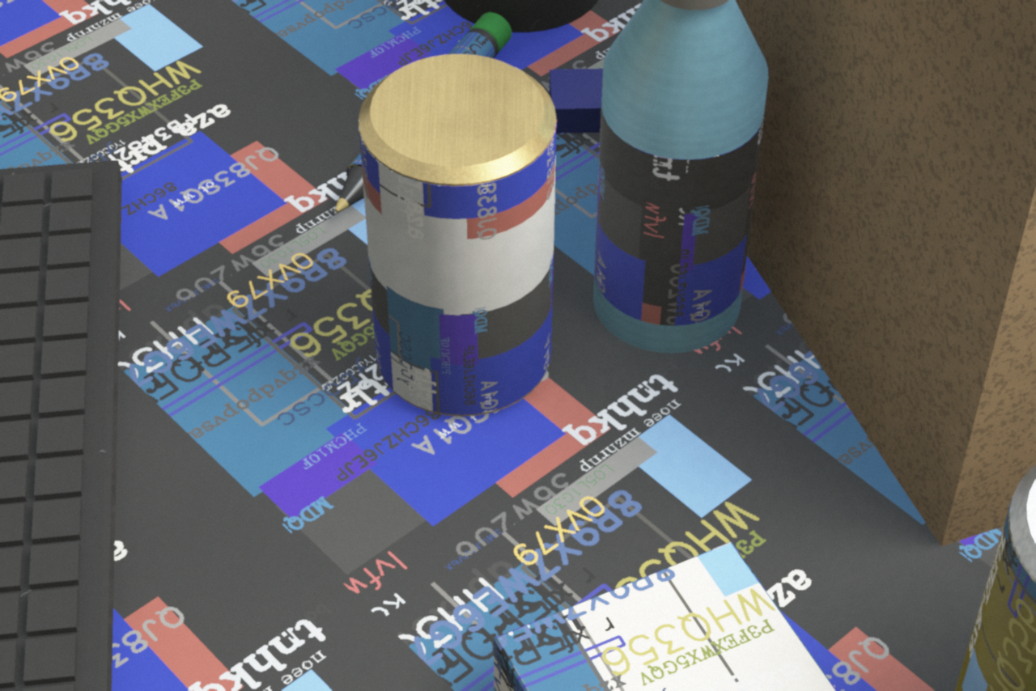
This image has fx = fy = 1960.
For this image, determine the depth of the can seen at (460, 231).
649 millimeters

Measure the can seen at (460, 231) to point (723, 588), straight line.
145 millimeters

Point (91, 5) and point (723, 588): which is further from the camera?
Point (91, 5)

What's the distance between point (970, 547) and point (91, 5)?
466 millimeters

Please compute the straight-line distance between point (948, 110) and point (519, 23).
316 millimeters

Point (970, 547) is how far from the camera?
681 millimeters

